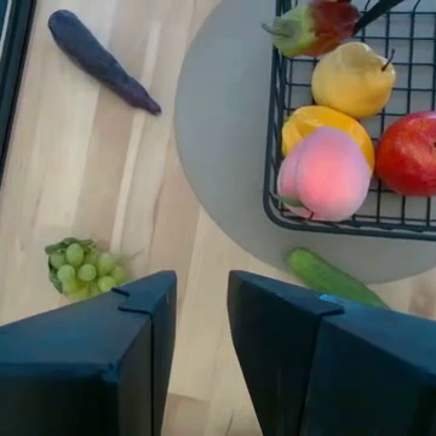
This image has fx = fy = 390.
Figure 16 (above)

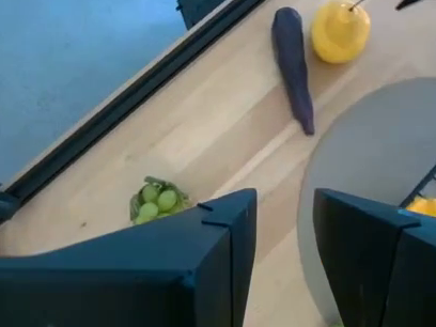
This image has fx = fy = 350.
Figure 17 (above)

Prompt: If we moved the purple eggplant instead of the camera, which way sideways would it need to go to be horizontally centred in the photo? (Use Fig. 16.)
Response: right

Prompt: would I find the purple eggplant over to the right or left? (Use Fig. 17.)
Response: right

